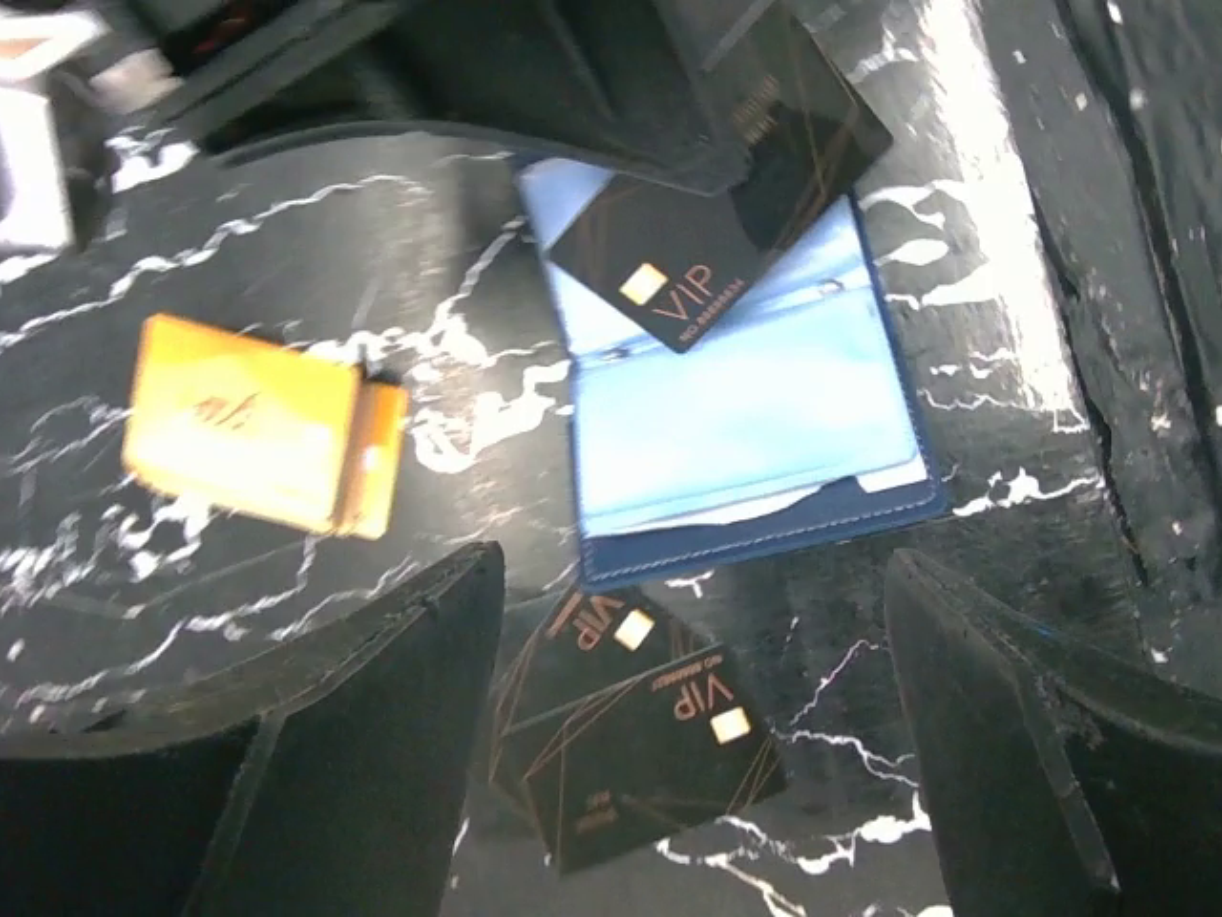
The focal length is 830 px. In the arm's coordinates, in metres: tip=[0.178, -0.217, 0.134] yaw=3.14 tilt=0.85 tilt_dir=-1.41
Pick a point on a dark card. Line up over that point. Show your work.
Dark card: at (602, 639)
Where the gripper would land: (747, 520)
Error right in the image ≈ -0.056 m
Error up in the image ≈ -0.046 m
Image right, in the arm's axes = (cos(yaw), sin(yaw)) = (cos(3.14), sin(3.14)) = (-1.000, 0.002)
Image up, in the arm's axes = (-sin(yaw), cos(yaw)) = (-0.002, -1.000)
Move = error right × image right + error up × image up = -0.056 × (-1.000, 0.002) + (-0.046) × (-0.002, -1.000) = (0.056, 0.046) m
Goal = tip + move = (0.178, -0.217) + (0.056, 0.046) = (0.234, -0.171) m
Length of the move = √(0.056² + 0.046²) = 0.072 m
Lined up before moving (within 0.02 m)? 0.072 ≥ 0.02, so no
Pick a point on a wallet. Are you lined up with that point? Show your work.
Wallet: at (749, 444)
Where the gripper would land: (747, 520)
Error right in the image ≈ -0.001 m
Error up in the image ≈ 0.020 m
Image right, in the arm's axes = (cos(yaw), sin(yaw)) = (cos(3.14), sin(3.14)) = (-1.000, 0.002)
Image up, in the arm's axes = (-sin(yaw), cos(yaw)) = (-0.002, -1.000)
Move = error right × image right + error up × image up = -0.001 × (-1.000, 0.002) + 0.020 × (-0.002, -1.000) = (0.001, -0.020) m
Goal = tip + move = (0.178, -0.217) + (0.001, -0.020) = (0.179, -0.237) m
Length of the move = √(0.001² + (-0.020)²) = 0.02002 m
Lined up (within 0.02 m)? 0.02002 ≥ 0.02, so no
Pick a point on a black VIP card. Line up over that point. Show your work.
Black VIP card: at (669, 249)
Where the gripper would land: (747, 520)
Error right in the image ≈ -0.021 m
Error up in the image ≈ 0.073 m
Image right, in the arm's axes = (cos(yaw), sin(yaw)) = (cos(3.14), sin(3.14)) = (-1.000, 0.002)
Image up, in the arm's axes = (-sin(yaw), cos(yaw)) = (-0.002, -1.000)
Move = error right × image right + error up × image up = -0.021 × (-1.000, 0.002) + 0.073 × (-0.002, -1.000) = (0.021, -0.073) m
Goal = tip + move = (0.178, -0.217) + (0.021, -0.073) = (0.199, -0.290) m
Length of the move = √(0.021² + (-0.073)²) = 0.076 m
Lined up before moving (within 0.02 m)? 0.076 ≥ 0.02, so no
